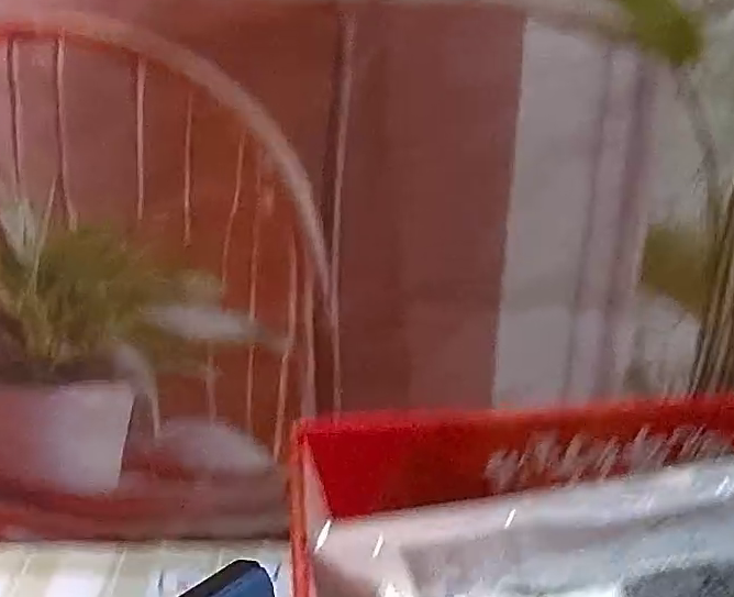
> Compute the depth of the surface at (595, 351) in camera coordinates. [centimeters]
55.2 cm.
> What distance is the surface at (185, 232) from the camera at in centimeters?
53.5 cm.
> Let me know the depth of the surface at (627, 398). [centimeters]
56.4 cm.
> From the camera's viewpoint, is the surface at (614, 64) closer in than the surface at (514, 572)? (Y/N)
N.
